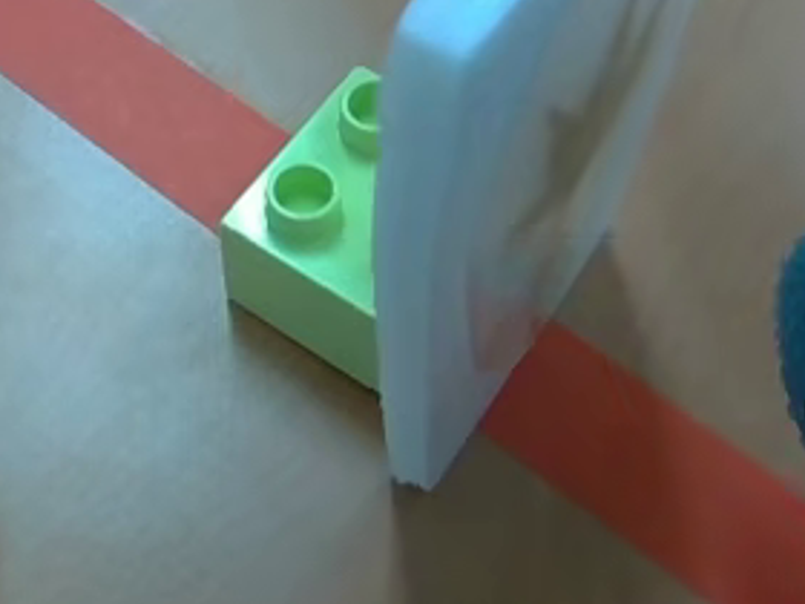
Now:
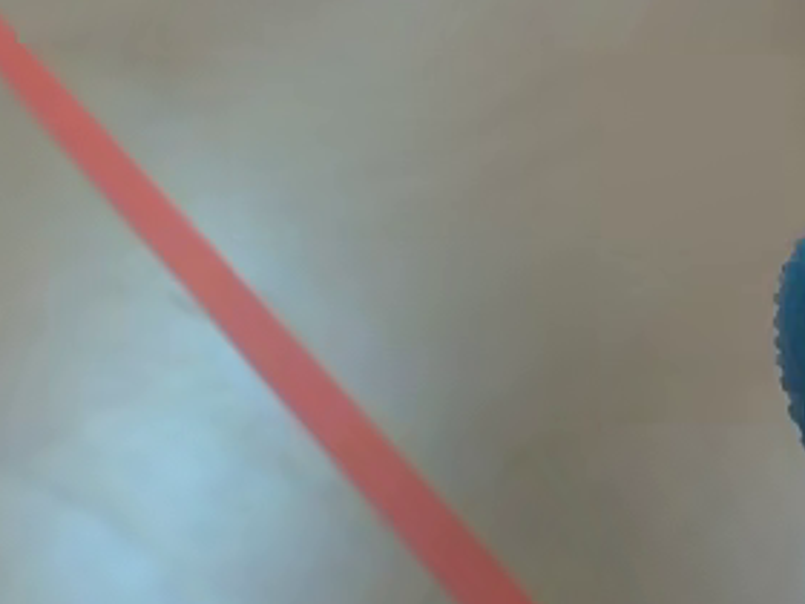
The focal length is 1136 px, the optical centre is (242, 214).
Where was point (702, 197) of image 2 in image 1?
out of view
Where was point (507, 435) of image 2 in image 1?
[713, 186]
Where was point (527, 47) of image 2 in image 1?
out of view
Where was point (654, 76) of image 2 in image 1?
out of view
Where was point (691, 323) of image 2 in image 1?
out of view
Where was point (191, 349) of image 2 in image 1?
out of view
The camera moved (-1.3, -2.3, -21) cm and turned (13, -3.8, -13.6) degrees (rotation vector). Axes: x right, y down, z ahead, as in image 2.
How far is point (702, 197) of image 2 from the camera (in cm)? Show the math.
Match in image 1: out of view, so can't triangulate
Depth by eye ≈ 43.0 cm
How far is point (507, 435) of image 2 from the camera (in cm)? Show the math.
Match in image 1: (713, 186)
Lens distortion: small
Corrected for the turn = (713, 186) rotated by (-13, 3.8, 13.6) degrees = (782, 577)
Disparity in x = 782 − 507 = 275 px
Pixels from centre = 782 − 242 = 540 px
Depth = (focal length × move right − pixels from centre × move ahead) ÷ disparity = (1136 × (-1.3) − 540 × (-21)) ÷ 275 = (-1476.8 − (-11340)) ÷ 275 = 9863.2 ÷ 275 = 35.9 cm
